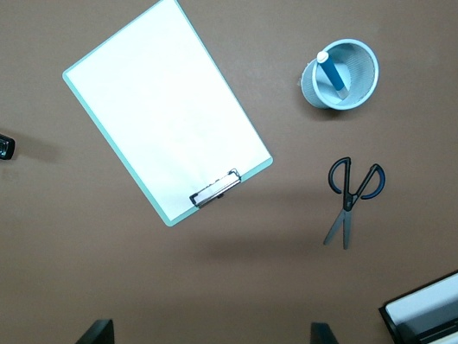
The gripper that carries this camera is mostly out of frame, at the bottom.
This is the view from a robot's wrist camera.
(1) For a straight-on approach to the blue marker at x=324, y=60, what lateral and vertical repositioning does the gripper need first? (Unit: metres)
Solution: Move the gripper 0.126 meters right and 0.219 meters up.
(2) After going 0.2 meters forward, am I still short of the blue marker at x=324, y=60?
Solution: yes
